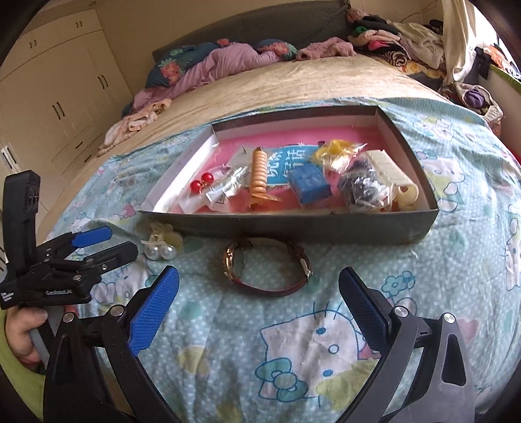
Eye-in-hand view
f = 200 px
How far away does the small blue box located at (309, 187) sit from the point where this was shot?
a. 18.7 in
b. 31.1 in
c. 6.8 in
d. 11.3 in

c.

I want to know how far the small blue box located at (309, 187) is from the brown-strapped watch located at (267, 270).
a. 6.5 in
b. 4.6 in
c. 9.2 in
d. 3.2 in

d.

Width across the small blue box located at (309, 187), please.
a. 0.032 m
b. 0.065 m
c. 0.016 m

a.

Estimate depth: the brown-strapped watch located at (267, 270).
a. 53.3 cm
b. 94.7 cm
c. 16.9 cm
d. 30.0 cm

c.

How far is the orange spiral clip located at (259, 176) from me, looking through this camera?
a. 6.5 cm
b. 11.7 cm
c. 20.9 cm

c.

